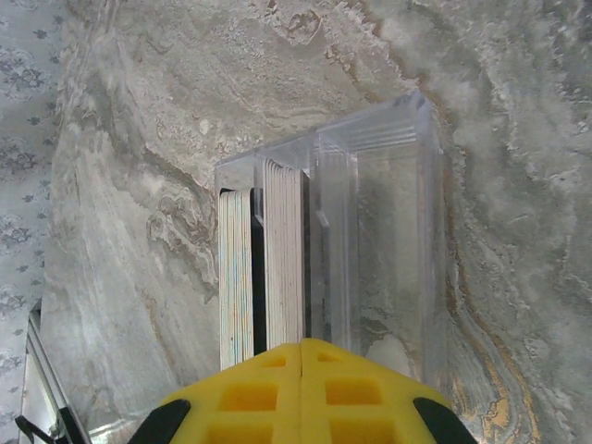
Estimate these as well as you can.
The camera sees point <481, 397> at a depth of 12 cm.
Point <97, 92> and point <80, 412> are 36 cm apart.
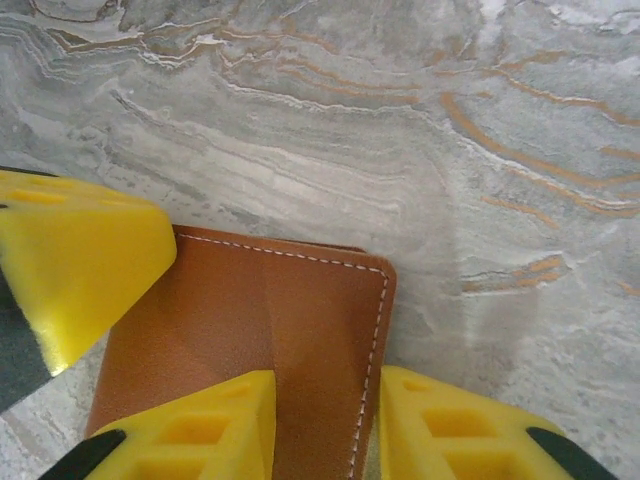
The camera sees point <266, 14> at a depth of 12 cm.
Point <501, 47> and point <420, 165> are 4 cm apart.
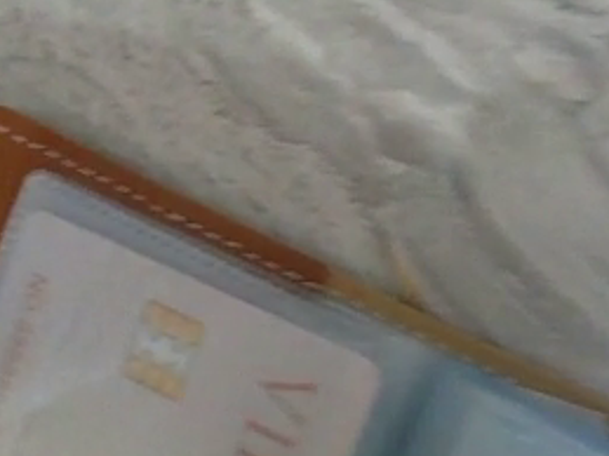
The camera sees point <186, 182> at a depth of 13 cm.
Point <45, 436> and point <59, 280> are 2 cm apart.
